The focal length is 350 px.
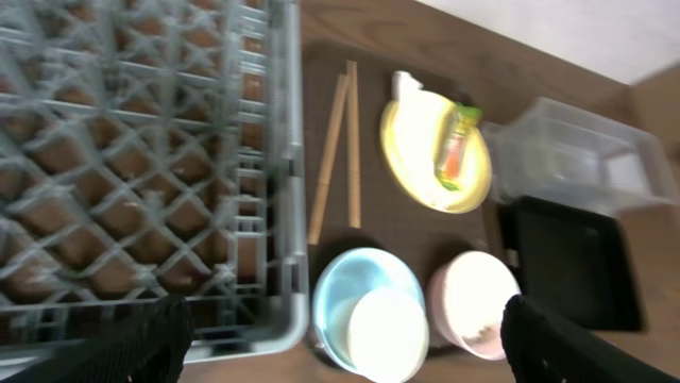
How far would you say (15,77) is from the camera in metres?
0.297

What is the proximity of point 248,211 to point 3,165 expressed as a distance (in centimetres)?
19.8

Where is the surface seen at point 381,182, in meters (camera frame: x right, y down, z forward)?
(0.051, -0.012, 0.450)

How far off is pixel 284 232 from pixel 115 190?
0.160 meters

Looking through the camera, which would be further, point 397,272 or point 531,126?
point 531,126

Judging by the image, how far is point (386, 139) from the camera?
455 mm

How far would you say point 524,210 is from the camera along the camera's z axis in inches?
21.28

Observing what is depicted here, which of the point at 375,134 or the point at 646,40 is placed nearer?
the point at 375,134

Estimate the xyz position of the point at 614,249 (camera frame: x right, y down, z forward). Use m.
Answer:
(0.476, 0.101, 0.598)

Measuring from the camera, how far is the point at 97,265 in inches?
11.18

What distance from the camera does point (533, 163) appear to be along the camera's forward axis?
495 mm

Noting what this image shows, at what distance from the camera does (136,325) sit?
0.073 m

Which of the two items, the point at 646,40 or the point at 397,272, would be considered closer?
the point at 397,272

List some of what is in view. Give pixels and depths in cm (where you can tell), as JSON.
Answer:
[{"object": "white bowl", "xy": [473, 310], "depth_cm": 44.6}, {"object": "blue bowl", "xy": [356, 293]}]

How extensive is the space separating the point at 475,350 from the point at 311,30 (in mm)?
463

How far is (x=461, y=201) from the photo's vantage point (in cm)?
49.4

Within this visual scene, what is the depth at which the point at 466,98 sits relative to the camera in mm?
570

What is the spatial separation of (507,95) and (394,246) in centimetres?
40.4
